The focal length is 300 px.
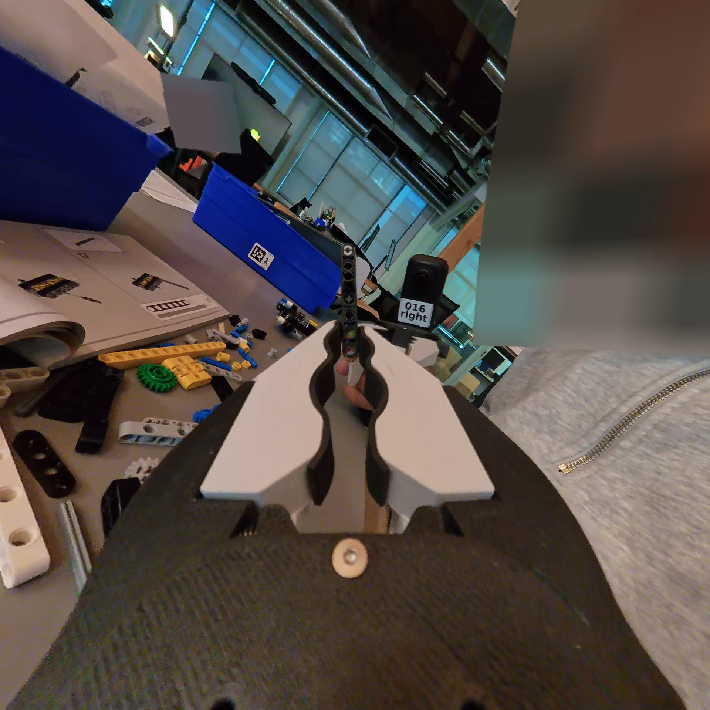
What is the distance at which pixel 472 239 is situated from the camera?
2.793 metres

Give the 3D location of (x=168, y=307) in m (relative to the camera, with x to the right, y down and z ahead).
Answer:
(-0.159, -0.041, 0.254)

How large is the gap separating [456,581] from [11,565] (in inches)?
4.93

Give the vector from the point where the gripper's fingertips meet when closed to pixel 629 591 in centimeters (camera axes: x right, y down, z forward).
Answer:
(14.7, 14.1, 0.7)

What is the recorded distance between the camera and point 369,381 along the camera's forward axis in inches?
4.27

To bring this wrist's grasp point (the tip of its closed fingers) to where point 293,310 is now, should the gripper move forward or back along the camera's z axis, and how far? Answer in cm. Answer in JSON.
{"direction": "forward", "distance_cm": 25.4}

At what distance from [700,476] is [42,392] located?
1.100ft

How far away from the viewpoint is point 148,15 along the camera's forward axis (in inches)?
183.23

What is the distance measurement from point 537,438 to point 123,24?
7671 mm

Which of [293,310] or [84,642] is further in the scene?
[293,310]

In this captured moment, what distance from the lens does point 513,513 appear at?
0.061m

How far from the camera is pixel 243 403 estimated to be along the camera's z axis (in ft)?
0.285

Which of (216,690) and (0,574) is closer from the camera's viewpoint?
(216,690)

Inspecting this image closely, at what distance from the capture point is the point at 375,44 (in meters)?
3.802

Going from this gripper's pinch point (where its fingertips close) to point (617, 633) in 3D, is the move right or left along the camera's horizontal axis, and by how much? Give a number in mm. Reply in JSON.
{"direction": "right", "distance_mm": 40}

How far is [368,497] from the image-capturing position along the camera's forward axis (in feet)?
0.818

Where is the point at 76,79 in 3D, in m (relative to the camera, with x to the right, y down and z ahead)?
(-0.168, -0.167, 0.180)

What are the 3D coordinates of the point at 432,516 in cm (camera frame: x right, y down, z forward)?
(1.6, 3.2, 5.9)

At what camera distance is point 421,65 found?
12.101 ft

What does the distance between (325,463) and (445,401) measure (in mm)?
40

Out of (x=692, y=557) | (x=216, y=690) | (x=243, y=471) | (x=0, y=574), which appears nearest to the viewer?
(x=216, y=690)

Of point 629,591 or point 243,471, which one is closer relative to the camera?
point 243,471

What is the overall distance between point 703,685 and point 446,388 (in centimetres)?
18.0

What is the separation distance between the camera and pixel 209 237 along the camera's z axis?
0.514 meters

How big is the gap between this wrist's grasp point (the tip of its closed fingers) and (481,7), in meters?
3.121

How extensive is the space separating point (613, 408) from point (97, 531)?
30.9cm

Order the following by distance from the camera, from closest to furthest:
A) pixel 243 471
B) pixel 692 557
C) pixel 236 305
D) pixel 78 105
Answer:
pixel 243 471, pixel 692 557, pixel 78 105, pixel 236 305
